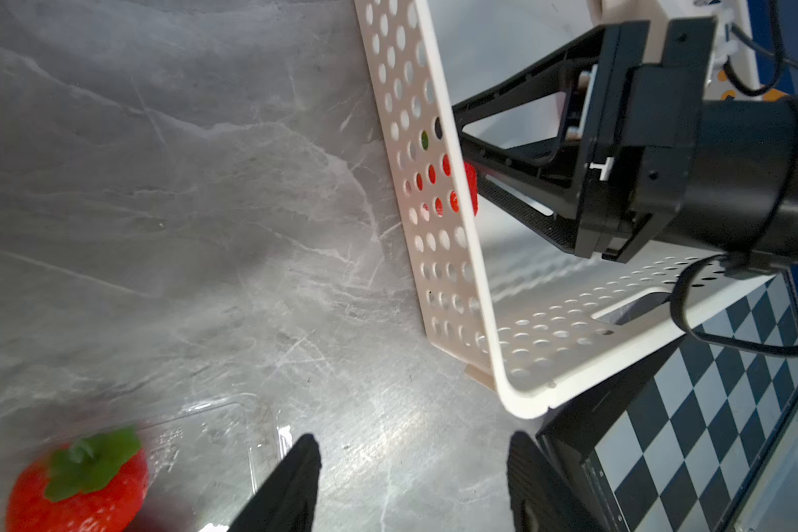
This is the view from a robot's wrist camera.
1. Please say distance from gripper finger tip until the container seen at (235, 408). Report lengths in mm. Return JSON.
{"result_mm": 118}
